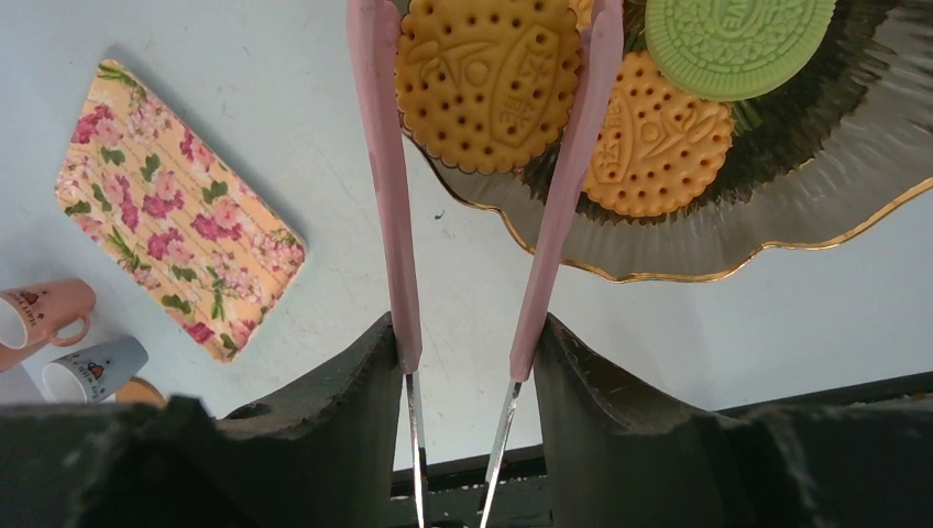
Please report the left/right offset of the round scalloped biscuit at 666,132 from the gripper. Should be 57 millimeters right.
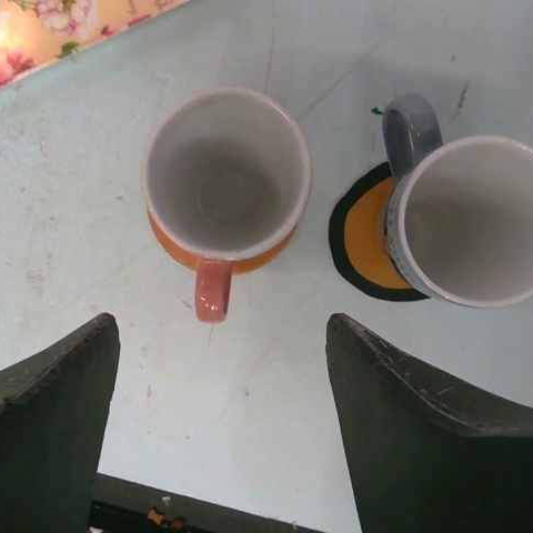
Please report the left/right offset of the orange coaster at 358,233 from the gripper. Should be 80 millimeters right.
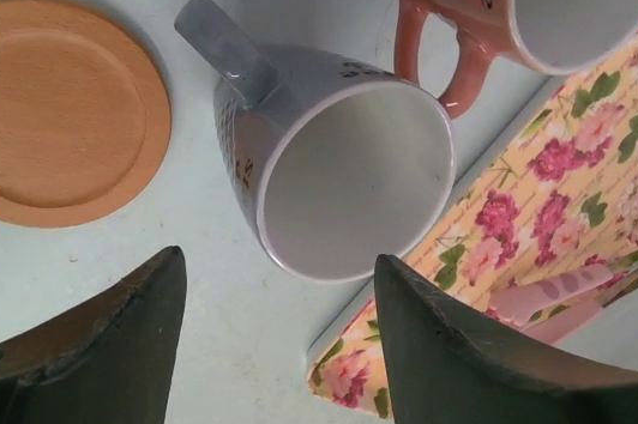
Please report the left/right offset of the floral tray at 599,169 from the gripper. Should be 212 millimeters right.
